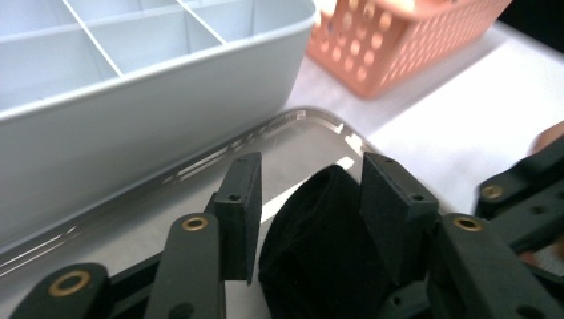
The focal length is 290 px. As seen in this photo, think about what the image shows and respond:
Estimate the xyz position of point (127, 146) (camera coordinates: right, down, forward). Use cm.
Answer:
(-7.2, -0.6, 13.5)

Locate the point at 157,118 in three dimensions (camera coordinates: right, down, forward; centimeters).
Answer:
(-5.8, -1.9, 13.5)

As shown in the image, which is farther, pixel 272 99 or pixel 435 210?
pixel 272 99

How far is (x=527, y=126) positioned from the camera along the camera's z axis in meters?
0.273

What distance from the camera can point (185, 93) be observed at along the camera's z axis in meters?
0.135

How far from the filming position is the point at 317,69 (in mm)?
269

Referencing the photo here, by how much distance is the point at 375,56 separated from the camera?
224mm

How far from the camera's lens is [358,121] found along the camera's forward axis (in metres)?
0.236

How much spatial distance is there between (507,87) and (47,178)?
407 millimetres

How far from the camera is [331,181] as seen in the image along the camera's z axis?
0.379ft

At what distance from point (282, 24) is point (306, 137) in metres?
0.084

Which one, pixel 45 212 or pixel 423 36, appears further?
pixel 423 36

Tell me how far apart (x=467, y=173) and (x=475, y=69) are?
17.2 centimetres

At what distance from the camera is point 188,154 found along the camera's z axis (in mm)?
175

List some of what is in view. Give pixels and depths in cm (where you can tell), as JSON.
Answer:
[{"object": "black folded cloth", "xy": [319, 245]}, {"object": "shiny metal tray", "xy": [299, 142], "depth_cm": 20.9}]

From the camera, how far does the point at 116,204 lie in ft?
0.510

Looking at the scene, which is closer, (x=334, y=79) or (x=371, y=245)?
(x=371, y=245)

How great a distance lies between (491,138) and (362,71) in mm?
131
